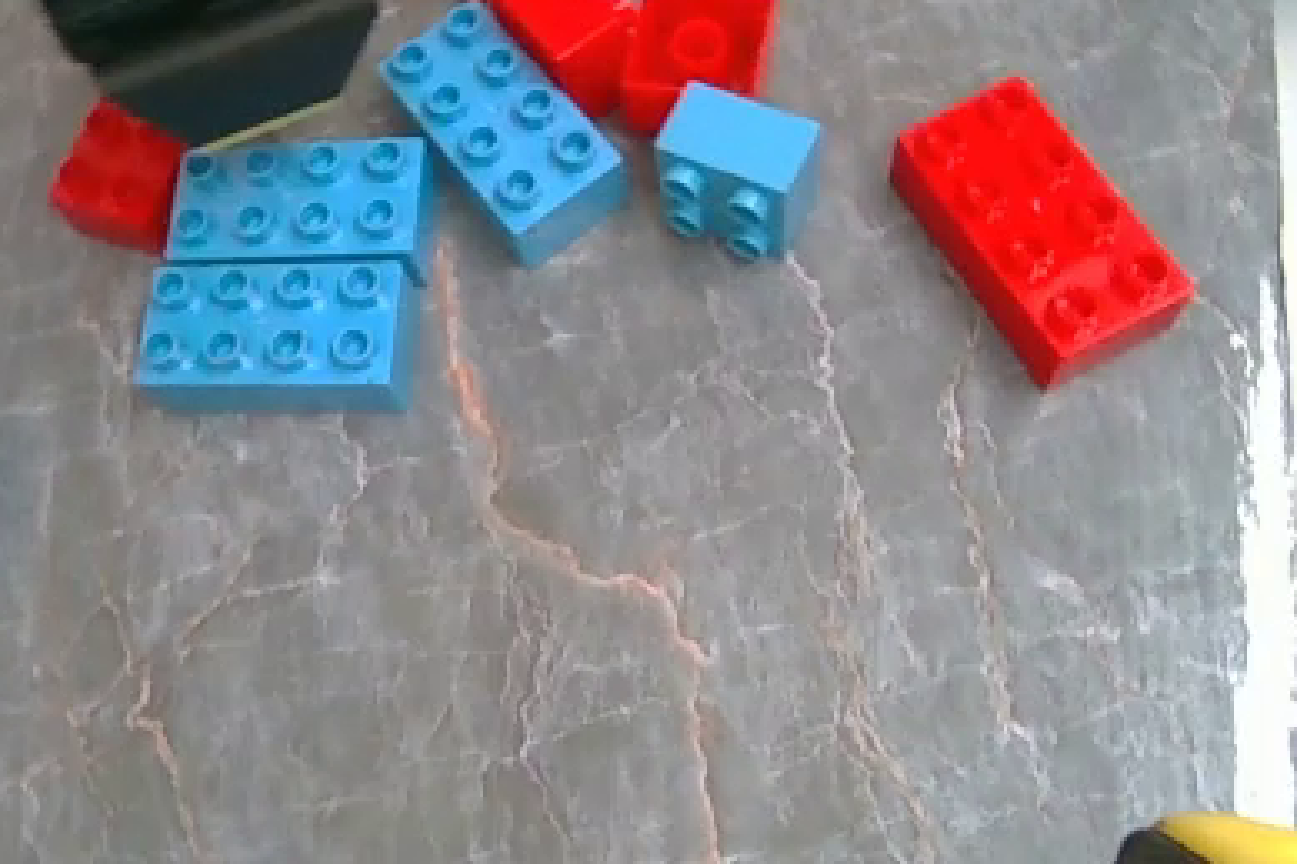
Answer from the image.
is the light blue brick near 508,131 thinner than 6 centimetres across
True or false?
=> true
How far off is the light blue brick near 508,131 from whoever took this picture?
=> about 12.5 inches
